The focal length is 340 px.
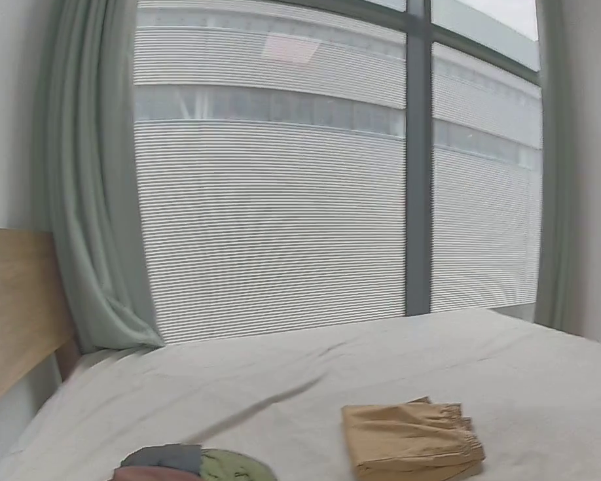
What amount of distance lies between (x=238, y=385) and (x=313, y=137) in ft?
3.897

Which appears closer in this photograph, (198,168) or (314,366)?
(314,366)

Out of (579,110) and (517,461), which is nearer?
(517,461)

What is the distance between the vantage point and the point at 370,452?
46.5 cm

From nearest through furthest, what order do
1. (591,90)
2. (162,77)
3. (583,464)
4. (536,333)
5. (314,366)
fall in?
(583,464) < (314,366) < (536,333) < (162,77) < (591,90)

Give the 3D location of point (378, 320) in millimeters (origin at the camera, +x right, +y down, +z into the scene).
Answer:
(356, 370, 1530)

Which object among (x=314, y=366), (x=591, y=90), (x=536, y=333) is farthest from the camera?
(x=591, y=90)

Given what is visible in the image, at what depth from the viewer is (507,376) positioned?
0.770m

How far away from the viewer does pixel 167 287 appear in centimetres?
142.2

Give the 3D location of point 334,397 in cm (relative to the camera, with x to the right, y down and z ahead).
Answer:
(7.2, 37.6, 76.4)

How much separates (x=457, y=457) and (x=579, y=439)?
11.19 inches

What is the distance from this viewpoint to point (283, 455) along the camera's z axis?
0.545m

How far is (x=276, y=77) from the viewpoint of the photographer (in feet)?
5.314

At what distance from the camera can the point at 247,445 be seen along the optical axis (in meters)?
0.587

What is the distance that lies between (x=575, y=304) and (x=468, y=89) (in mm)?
1559

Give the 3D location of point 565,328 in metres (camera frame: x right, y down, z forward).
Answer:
(1.746, 0.514, 1.750)

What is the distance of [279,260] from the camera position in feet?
5.138

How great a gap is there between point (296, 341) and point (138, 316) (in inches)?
24.94

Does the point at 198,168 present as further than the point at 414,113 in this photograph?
No

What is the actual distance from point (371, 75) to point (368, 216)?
0.759m

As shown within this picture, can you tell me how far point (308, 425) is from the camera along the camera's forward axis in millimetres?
648

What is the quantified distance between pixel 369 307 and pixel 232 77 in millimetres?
1277

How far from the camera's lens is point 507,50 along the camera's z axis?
1994mm
